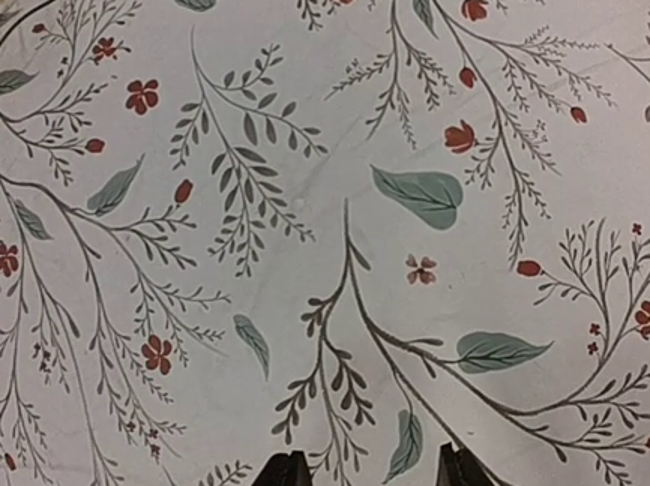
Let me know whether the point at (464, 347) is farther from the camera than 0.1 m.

yep

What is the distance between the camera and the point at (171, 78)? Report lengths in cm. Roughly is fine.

approximately 20 cm

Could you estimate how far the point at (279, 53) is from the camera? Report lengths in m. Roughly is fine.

approximately 0.19 m

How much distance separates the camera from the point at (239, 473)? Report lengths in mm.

approximately 174 mm

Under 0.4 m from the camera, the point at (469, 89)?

yep

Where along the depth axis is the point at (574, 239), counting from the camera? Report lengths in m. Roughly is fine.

approximately 0.17 m

